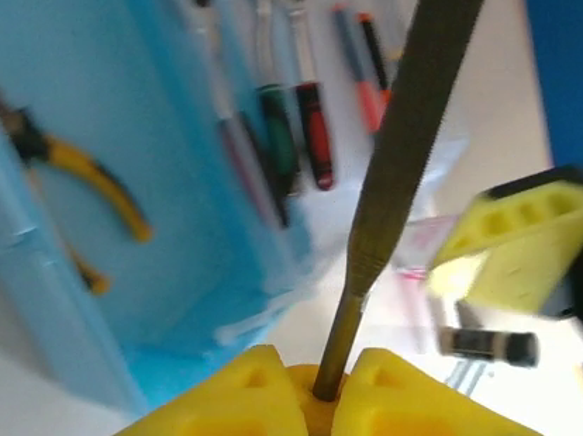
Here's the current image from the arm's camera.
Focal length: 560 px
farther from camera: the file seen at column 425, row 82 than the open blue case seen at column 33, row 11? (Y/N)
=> N.
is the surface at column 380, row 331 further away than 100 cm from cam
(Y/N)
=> N.
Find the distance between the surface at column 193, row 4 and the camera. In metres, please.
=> Approx. 0.253 m.
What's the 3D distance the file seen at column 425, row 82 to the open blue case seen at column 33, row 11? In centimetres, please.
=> Approx. 27.9 cm.
